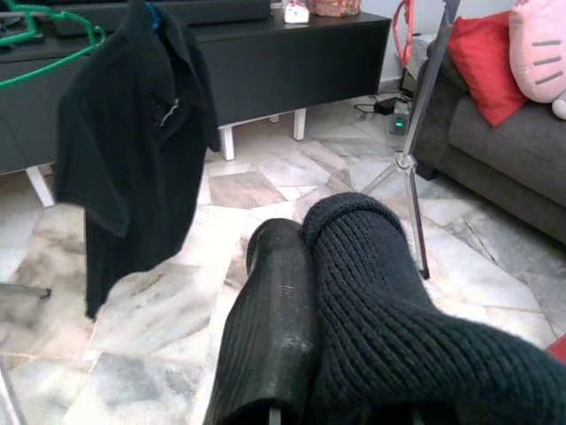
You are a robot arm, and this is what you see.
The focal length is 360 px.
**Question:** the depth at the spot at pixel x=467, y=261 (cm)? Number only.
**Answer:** 118.7

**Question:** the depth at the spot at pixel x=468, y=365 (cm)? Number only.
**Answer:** 6.4

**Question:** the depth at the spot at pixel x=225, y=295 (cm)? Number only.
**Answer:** 105.3

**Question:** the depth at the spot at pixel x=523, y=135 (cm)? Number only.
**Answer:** 111.9

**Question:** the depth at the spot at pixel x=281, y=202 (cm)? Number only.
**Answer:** 140.5

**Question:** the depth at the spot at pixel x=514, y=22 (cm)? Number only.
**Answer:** 107.6

